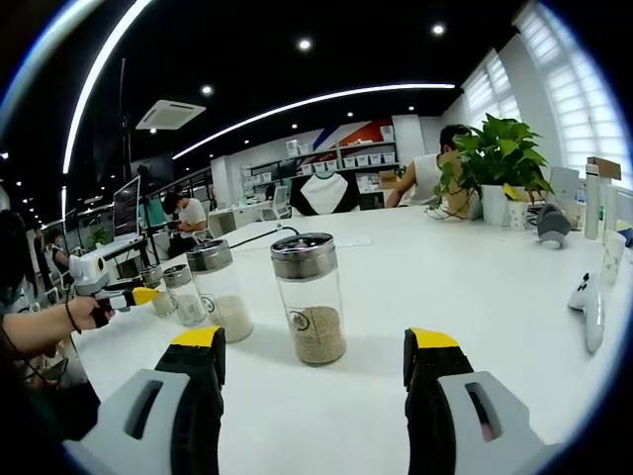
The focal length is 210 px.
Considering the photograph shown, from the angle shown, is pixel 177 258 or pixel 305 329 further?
pixel 177 258

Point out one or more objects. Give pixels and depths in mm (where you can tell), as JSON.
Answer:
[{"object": "small bottle", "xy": [159, 297], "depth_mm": 278}, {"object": "white controller", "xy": [590, 307]}]

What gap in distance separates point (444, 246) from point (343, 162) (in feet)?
15.379

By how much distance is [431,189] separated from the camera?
3.788 feet

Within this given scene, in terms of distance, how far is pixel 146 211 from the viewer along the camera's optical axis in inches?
55.93

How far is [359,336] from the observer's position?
211 mm

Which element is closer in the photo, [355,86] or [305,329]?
[305,329]

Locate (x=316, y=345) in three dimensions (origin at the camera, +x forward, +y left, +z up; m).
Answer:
(0.172, -0.002, -0.097)

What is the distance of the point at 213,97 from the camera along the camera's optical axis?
8.258 feet

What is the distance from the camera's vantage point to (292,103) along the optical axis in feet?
10.661

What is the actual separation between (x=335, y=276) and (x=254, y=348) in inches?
5.37

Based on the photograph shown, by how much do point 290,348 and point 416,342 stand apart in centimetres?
16.3

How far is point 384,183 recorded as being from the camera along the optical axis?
2.671m

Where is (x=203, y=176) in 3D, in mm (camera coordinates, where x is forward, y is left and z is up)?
(5510, 3341, 1863)

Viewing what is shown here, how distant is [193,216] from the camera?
6.593 ft

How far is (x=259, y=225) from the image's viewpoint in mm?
1185

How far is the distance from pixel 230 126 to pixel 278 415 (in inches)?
184.16

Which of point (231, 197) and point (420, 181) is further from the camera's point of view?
point (231, 197)
